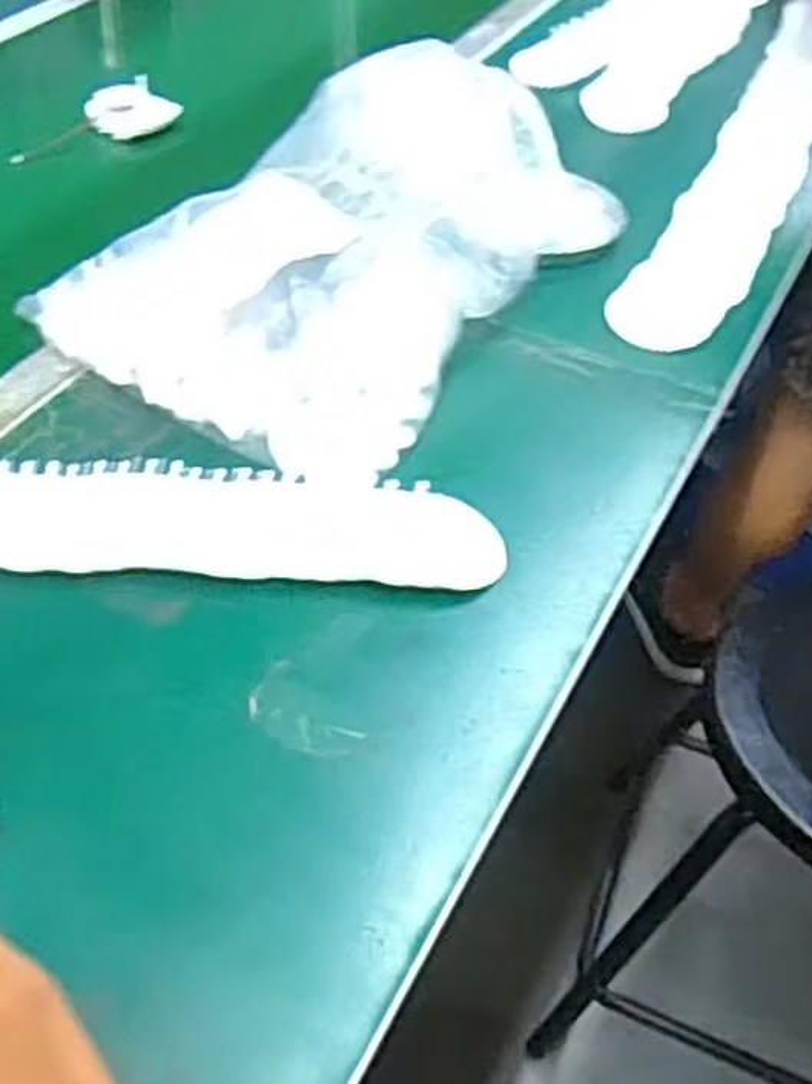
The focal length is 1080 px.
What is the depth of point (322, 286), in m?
0.621
